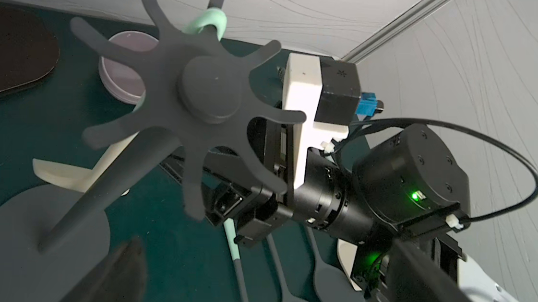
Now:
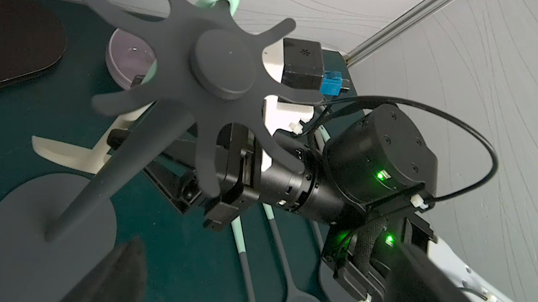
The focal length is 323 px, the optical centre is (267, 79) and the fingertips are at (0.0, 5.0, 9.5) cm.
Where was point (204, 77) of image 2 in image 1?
[190, 103]
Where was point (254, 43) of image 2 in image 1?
[240, 67]
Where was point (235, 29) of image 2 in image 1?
[221, 54]
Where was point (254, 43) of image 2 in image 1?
[240, 68]
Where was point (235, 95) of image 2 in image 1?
[221, 119]
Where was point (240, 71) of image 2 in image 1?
[226, 96]
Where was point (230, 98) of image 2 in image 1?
[215, 122]
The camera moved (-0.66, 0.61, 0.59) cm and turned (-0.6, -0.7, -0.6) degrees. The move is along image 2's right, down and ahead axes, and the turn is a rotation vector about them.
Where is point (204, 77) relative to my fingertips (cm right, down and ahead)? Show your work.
Match in image 1: (190, 103)
Lens distortion: small, but non-square pixels can throw off triangulation
Depth by eye ≈ 13.8 cm
Right of the camera = (x - centre x) × depth / focal length = (204 - 267) × 13.8 / 323 = -2.7 cm
Down from the camera = (y - centre y) × depth / focal length = (77 - 79) × 13.8 / 323 = -0.1 cm
From the fingertips = (right, down, depth) - fingertips = (-2.7, -0.1, 13.8) - (0.0, 5.0, 9.5) = (-2.7, -5.1, 4.3) cm
Between the fingers? no
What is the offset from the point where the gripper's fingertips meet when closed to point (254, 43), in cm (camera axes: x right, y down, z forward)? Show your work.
Match in image 1: (240, 68)
Lens distortion: small, but non-square pixels can throw off triangulation
Depth by eye ≈ 15.6 cm
Right of the camera = (x - centre x) × depth / focal length = (254 - 267) × 15.6 / 323 = -0.6 cm
Down from the camera = (y - centre y) × depth / focal length = (43 - 79) × 15.6 / 323 = -1.7 cm
From the fingertips = (right, down, depth) - fingertips = (-0.6, -1.7, 15.6) - (0.0, 5.0, 9.5) = (-0.6, -6.7, 6.1) cm
Between the fingers? no
